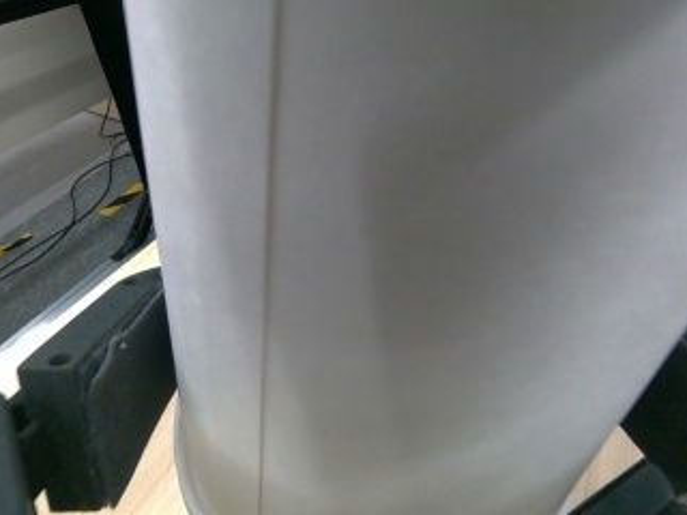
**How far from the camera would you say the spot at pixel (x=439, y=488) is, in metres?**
It's roughly 0.064 m from the lens.

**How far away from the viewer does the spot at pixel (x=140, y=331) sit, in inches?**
3.0 in or so.

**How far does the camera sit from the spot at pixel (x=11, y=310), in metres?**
It's 1.234 m away.

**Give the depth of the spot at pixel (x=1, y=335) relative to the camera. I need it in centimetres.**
Maybe 117.3 cm.

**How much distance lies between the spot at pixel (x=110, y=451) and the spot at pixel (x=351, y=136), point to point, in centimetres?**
Looks like 6.1 cm.

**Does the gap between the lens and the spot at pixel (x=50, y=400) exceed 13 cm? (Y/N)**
N

